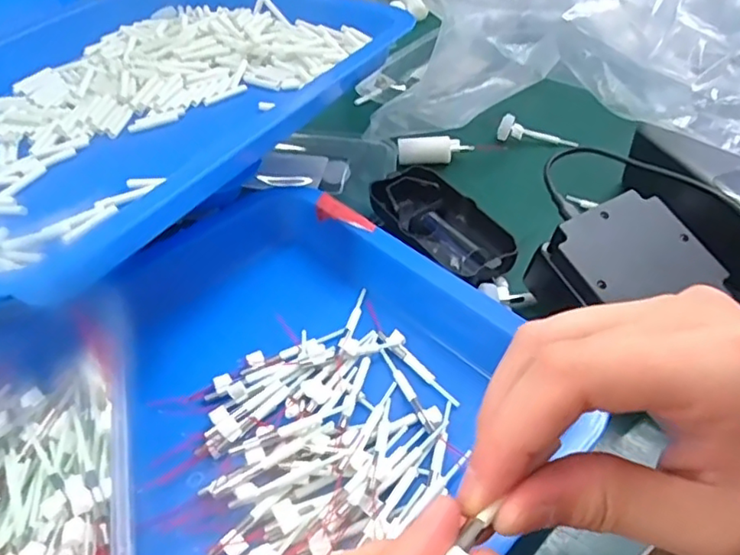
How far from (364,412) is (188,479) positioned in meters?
0.089

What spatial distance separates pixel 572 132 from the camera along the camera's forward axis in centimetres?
46.1

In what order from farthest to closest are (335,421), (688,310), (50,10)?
(50,10)
(335,421)
(688,310)

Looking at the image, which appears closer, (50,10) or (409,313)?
(409,313)

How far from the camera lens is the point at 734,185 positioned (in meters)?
0.361

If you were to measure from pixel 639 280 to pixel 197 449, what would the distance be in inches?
9.32

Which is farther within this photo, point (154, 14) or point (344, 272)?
point (154, 14)

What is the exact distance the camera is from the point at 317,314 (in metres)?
0.380

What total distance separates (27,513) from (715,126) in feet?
1.449

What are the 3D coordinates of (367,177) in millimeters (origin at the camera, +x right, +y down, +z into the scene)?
(-2, -76, 458)

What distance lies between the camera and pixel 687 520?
141 millimetres

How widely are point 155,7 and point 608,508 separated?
0.517 metres

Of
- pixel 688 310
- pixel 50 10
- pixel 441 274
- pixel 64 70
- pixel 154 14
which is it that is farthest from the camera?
pixel 50 10

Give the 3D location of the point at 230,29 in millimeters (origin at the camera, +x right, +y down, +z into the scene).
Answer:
(-101, -181, 446)

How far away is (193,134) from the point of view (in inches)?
14.84

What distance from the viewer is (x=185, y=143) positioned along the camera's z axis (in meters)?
0.369

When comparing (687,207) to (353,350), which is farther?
(687,207)

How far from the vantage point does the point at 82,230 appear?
0.308m

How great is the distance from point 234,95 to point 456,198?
163 mm

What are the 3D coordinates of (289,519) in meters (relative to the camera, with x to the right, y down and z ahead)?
(-0.035, 0.106, 0.267)

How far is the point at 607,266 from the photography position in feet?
0.992

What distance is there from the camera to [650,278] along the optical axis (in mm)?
302
